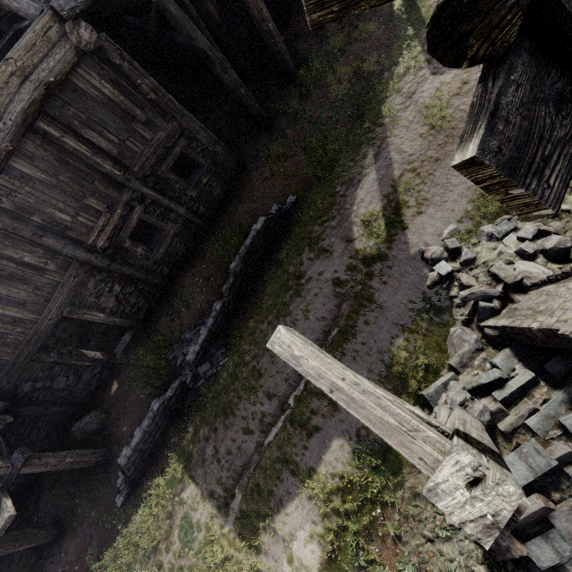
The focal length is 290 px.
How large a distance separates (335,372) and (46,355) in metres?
9.71

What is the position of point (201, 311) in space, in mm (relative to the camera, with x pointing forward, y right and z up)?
(9008, -2660, -802)

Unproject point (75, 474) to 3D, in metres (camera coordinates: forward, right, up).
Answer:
(8.53, -6.28, -5.61)

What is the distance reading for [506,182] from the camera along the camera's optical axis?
106cm

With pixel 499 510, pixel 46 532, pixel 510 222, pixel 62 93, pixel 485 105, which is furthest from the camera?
pixel 46 532

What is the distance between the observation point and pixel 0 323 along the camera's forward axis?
7266 mm

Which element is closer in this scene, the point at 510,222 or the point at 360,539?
the point at 360,539

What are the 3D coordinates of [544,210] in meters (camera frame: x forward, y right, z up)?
(1.13, 1.02, 0.30)

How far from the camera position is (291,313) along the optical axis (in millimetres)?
7387

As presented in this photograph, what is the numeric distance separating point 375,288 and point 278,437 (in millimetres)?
4019

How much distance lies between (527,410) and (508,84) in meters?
5.09

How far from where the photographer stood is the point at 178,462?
7.31 meters

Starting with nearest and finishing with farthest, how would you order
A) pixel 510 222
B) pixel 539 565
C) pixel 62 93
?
pixel 539 565, pixel 510 222, pixel 62 93

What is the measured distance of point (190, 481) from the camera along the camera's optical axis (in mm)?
6895

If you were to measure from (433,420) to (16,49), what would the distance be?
374 inches

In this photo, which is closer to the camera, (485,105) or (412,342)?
(485,105)

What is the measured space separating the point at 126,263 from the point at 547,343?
33.2 ft

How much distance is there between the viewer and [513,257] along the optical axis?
5.41 m

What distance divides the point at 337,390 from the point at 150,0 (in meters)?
15.8

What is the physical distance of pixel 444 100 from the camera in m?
7.68

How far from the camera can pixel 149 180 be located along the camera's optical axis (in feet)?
28.1

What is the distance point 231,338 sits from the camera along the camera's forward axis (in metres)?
7.95

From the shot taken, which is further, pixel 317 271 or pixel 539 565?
pixel 317 271
